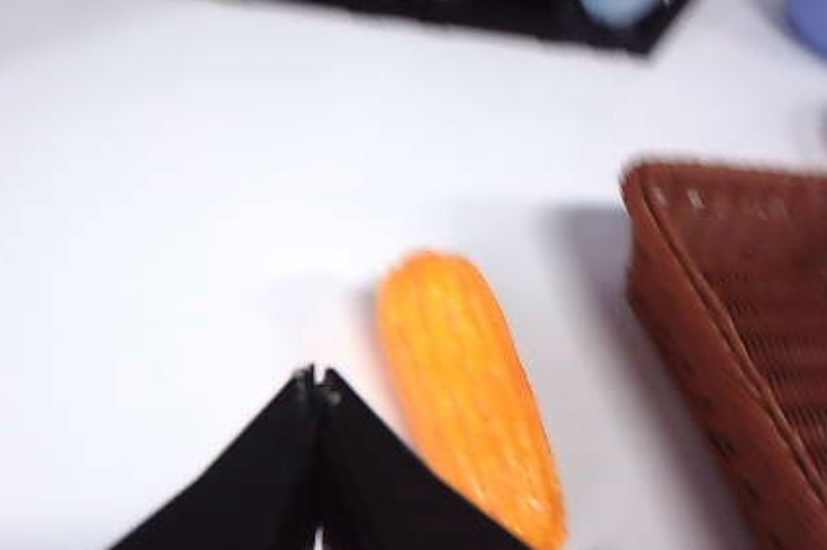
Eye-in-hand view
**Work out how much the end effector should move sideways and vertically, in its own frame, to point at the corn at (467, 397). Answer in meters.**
0.056 right, 0.105 down

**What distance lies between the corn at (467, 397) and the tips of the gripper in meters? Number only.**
0.207

